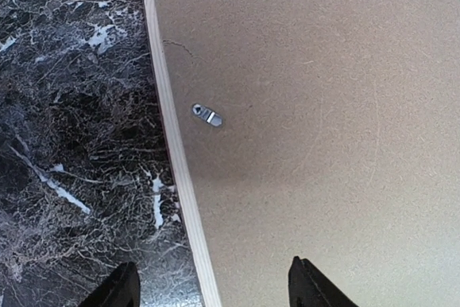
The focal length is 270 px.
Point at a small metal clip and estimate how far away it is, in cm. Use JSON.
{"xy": [205, 114], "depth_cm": 21.2}
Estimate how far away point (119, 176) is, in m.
0.197
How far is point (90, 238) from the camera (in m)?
0.185
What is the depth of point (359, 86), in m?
0.208
